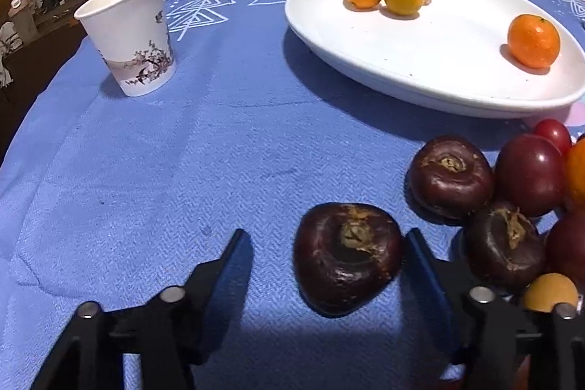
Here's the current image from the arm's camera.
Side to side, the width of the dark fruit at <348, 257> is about 39 mm.
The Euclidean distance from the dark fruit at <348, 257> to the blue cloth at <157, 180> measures 115 mm.
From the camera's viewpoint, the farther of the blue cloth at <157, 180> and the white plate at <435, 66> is the white plate.
